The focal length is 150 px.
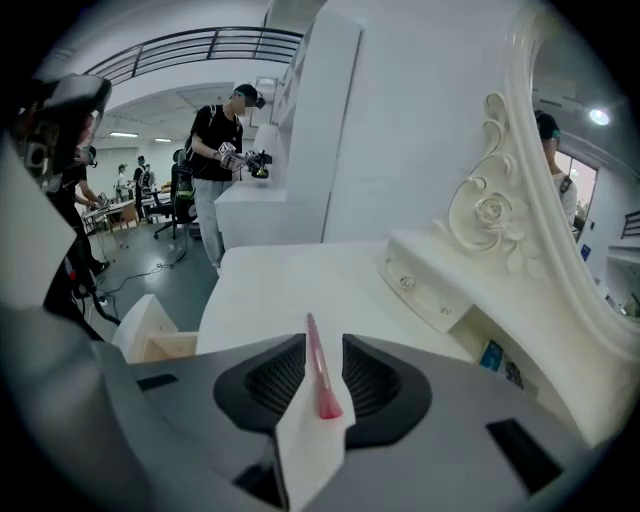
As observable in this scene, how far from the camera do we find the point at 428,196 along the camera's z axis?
31.7 centimetres

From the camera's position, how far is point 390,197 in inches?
17.23

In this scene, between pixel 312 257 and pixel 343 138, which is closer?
pixel 312 257

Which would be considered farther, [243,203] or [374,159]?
[243,203]

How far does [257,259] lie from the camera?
0.279 m

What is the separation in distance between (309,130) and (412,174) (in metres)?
0.554

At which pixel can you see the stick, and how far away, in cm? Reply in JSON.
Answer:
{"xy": [318, 375], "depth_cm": 12.7}

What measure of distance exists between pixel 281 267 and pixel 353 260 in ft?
0.506

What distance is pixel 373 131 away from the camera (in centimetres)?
45.2

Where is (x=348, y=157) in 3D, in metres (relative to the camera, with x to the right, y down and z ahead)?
(0.124, -0.477, 0.625)

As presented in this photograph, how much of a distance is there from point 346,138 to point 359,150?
6.01 inches

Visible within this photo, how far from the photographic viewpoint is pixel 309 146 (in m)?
0.643

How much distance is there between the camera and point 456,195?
0.222 meters

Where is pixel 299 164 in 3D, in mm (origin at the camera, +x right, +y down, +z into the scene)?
(-113, -475, 682)

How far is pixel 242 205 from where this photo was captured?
69.1 centimetres

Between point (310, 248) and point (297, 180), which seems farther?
point (297, 180)

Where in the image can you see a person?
[222,151]

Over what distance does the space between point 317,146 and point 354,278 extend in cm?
71.6

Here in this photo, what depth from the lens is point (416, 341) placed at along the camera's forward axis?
0.559 ft
